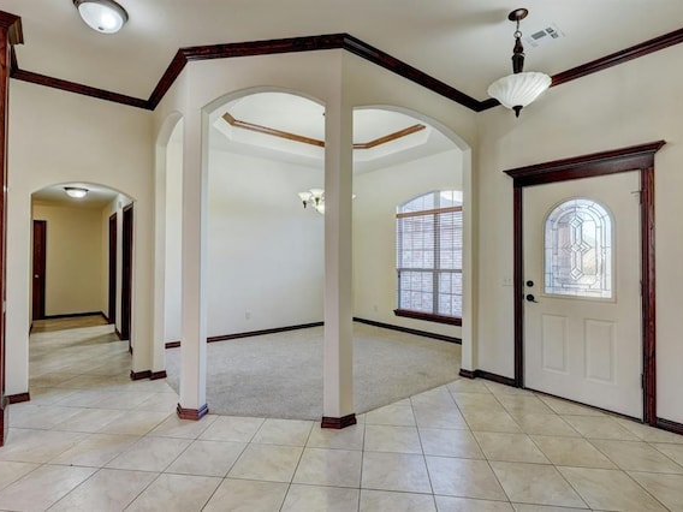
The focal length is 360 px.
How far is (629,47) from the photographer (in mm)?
2937

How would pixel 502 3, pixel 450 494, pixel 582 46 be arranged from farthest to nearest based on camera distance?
pixel 582 46, pixel 502 3, pixel 450 494

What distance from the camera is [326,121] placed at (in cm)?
284

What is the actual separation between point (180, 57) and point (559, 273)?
3.94 metres

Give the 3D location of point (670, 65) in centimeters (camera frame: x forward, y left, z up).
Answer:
(281, -252, 146)

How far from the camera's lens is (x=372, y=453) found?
243 cm

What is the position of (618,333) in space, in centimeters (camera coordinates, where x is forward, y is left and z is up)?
(309, -234, -66)

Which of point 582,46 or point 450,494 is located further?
point 582,46

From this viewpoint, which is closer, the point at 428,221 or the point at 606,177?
the point at 606,177

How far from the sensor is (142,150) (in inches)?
151

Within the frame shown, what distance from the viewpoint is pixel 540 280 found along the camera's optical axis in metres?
3.56

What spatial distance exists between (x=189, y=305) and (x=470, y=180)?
10.4 feet

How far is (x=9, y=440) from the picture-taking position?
249cm

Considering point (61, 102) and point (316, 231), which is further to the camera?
point (316, 231)

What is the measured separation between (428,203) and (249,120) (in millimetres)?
3175

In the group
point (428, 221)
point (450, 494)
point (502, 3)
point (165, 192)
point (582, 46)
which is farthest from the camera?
point (428, 221)

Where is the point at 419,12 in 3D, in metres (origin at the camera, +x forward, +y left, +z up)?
(2.51, -0.54, 1.70)

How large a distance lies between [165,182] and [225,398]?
241 centimetres

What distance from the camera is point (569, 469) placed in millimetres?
2293

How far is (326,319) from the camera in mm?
2798

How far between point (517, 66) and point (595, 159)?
3.81ft

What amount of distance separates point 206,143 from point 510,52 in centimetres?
267

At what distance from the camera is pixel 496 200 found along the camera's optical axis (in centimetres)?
390
